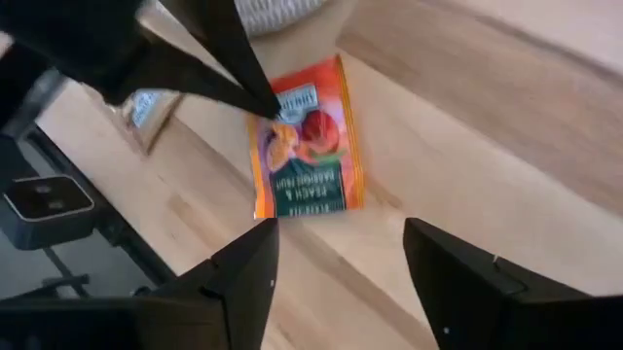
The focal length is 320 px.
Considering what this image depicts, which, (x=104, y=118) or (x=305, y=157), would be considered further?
(x=104, y=118)

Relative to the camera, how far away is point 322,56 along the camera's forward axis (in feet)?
0.531

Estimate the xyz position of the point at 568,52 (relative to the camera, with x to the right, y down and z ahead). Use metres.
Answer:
(0.097, -0.047, 0.121)

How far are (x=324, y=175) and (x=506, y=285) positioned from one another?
11.0cm

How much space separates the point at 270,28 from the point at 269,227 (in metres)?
0.121

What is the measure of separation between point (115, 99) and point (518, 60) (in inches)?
6.68

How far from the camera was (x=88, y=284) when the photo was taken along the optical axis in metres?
1.681

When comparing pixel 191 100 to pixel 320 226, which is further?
pixel 191 100

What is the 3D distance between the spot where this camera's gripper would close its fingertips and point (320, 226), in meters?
0.062

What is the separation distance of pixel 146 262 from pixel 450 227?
0.211m

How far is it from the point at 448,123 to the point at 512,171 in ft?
0.109

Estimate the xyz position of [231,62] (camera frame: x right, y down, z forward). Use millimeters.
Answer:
(-40, -52, 145)

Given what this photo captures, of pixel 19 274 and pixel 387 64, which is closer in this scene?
pixel 387 64

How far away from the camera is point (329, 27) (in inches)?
6.26

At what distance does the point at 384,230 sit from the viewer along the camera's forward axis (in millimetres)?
156

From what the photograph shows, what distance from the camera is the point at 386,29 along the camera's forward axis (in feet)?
0.484

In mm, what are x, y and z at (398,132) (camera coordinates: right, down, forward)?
(38, -20, 149)

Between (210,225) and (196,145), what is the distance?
0.171 feet

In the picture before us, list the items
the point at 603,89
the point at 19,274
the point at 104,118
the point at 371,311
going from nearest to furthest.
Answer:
the point at 603,89, the point at 371,311, the point at 104,118, the point at 19,274

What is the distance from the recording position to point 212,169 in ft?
0.649

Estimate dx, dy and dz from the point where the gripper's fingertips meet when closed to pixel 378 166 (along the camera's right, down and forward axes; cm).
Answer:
(1.9, -2.2, 4.6)

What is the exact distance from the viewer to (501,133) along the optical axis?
0.132 metres

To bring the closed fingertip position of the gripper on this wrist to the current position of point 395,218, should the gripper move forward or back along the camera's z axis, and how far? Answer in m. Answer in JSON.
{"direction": "forward", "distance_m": 0.044}

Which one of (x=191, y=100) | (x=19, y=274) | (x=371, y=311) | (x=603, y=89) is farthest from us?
(x=19, y=274)

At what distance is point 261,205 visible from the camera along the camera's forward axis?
0.180 meters

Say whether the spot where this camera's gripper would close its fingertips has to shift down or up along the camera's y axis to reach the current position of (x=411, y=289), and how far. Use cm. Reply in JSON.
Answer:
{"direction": "down", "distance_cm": 3.7}

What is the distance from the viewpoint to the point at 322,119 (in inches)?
6.39
